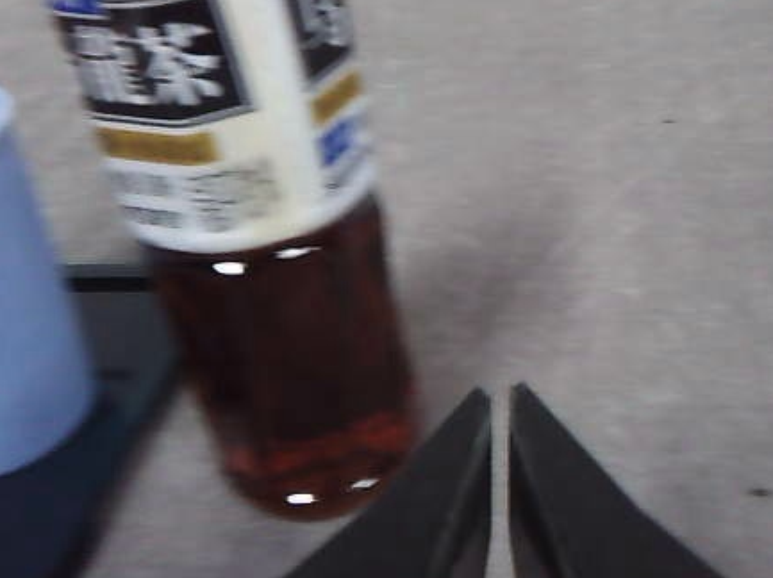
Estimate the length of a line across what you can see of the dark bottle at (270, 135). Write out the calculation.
True size ≈ 6.3 cm
Opposite edges: (113, 182), (364, 108)
Size in the image = √((364 - 113)² + (182 - 108)²) = 262 px
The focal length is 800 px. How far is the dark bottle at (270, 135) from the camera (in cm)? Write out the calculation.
Depth = focal length × true size / size in the image = 800 × 6.3 / 262 = 19.2 cm
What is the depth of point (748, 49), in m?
0.511
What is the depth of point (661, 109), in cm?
45.0
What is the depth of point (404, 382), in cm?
26.1
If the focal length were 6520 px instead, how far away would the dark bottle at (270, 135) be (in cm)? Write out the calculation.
Depth = focal length × true size / size in the image = 6520 × 6.3 / 262 = 156.8 cm
